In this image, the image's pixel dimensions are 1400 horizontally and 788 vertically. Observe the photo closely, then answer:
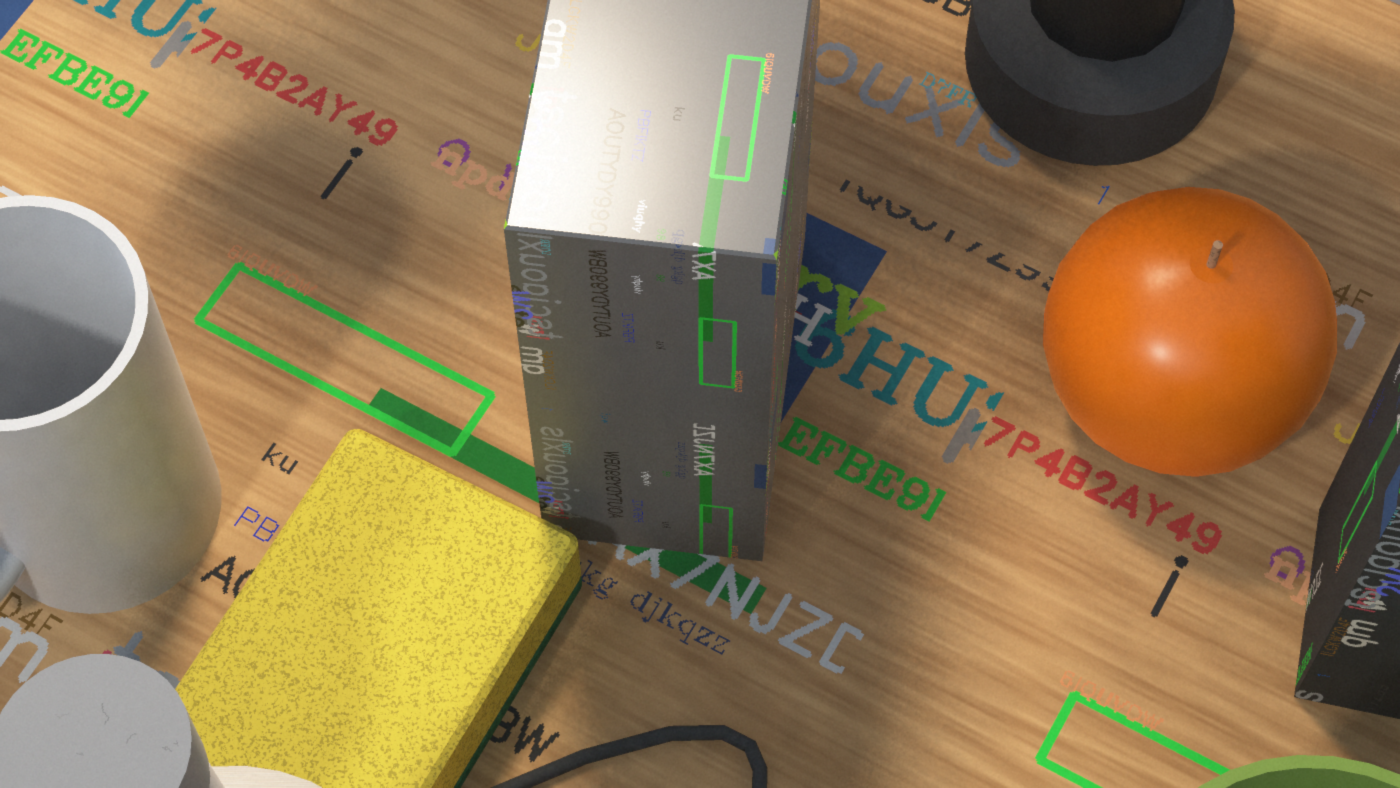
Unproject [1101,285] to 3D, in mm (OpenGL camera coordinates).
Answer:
(106, 29, -706)

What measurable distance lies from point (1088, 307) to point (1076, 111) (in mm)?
86

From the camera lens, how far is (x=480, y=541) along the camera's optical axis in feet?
2.33

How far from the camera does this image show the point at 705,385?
0.65 meters

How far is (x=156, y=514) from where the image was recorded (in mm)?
701

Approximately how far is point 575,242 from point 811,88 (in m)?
0.12

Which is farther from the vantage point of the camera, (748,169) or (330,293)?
(330,293)

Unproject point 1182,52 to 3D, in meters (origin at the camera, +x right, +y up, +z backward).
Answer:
(0.140, 0.099, -0.775)

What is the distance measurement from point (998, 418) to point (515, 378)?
138 millimetres

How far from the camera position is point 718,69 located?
61.5 cm

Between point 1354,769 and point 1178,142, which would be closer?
point 1354,769

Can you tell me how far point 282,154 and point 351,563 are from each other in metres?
0.15

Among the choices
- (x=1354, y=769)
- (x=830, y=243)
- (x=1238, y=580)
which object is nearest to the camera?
(x=1354, y=769)

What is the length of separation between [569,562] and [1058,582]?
13.6 centimetres

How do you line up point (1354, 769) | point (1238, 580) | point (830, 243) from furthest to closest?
point (830, 243) → point (1238, 580) → point (1354, 769)

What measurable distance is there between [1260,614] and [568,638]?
189 mm

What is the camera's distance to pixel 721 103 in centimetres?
61.0

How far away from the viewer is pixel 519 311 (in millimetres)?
629

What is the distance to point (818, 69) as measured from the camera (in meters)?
0.81

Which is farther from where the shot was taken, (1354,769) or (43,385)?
(43,385)

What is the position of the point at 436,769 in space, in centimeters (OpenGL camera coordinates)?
(-6.7, -9.6, -68.1)

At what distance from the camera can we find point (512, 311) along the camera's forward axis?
0.78 meters

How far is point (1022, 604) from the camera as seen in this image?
73.3cm
